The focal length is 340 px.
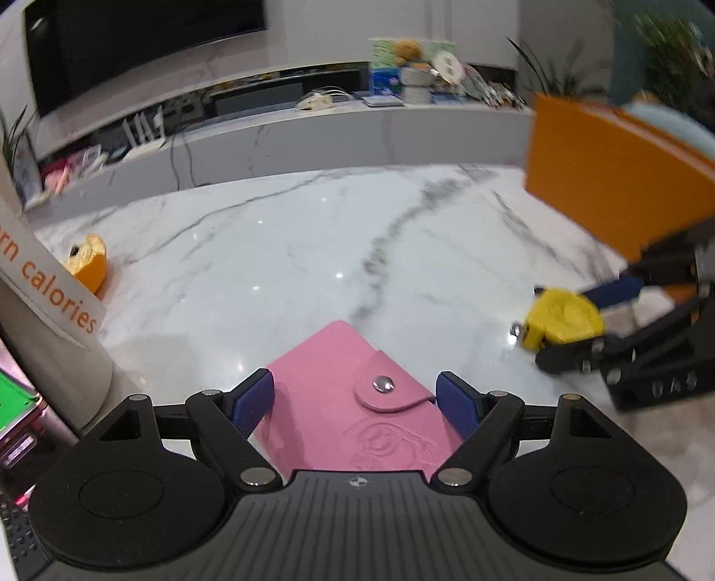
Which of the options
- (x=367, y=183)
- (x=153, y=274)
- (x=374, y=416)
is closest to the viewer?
(x=374, y=416)

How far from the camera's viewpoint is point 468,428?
0.106 meters

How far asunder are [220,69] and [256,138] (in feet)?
1.414

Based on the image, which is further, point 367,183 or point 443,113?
point 443,113

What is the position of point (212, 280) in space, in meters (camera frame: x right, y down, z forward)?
(-0.123, -0.009, 0.267)

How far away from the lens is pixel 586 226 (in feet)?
0.934

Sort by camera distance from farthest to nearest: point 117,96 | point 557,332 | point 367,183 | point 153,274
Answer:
point 117,96 → point 367,183 → point 153,274 → point 557,332

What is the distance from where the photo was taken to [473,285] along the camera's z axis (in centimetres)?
24.2

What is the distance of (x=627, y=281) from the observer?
0.523ft

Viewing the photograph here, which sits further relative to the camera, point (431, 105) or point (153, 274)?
point (431, 105)

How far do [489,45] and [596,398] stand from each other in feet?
5.662

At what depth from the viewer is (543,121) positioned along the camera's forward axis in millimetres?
287

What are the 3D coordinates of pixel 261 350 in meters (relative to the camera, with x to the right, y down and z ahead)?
(-0.062, 0.039, 0.208)

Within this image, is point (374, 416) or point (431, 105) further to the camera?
point (431, 105)

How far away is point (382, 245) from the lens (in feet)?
0.943

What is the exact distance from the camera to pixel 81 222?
0.421m

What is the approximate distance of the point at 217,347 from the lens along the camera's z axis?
8.33 inches

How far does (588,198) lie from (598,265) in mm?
73

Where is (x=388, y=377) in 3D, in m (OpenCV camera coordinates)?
(0.013, 0.037, 0.141)

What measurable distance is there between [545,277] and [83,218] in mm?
665

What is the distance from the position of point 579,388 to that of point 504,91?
5.159 feet

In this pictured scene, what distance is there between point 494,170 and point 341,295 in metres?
0.314

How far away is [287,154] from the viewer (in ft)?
4.050
